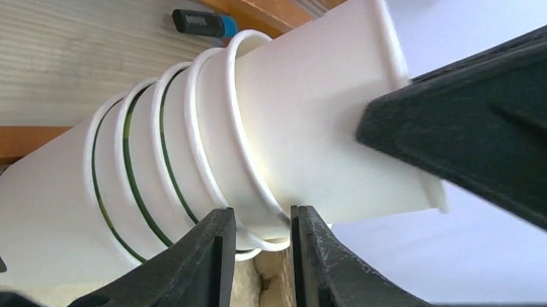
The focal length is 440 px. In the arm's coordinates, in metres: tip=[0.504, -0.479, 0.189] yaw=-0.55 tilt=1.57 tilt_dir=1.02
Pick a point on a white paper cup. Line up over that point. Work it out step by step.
White paper cup: pixel (310, 77)
Going straight down, the gripper lands at: (263, 215)
Gap right in the picture ≈ -0.026 m (as if seen from straight overhead; perspective puts the point's pixel right of the landing spot)
Gap up in the picture ≈ 0.024 m
Picture right, in the arm's axes = (cos(yaw), sin(yaw)) = (cos(-0.55), sin(-0.55)) = (0.853, -0.523)
Picture up, in the arm's axes = (-sin(yaw), cos(yaw)) = (0.523, 0.853)
Move = gap right × picture right + gap up × picture up = -0.026 × (0.853, -0.523) + 0.024 × (0.523, 0.853) = (-0.010, 0.034) m
Target = tip + move = (0.504, -0.479) + (-0.010, 0.034) = (0.494, -0.445) m
Distance to move = √((-0.010)² + 0.034²) = 0.035 m
Lined up before the move (within 0.02 m)? 0.035 ≥ 0.02, so no
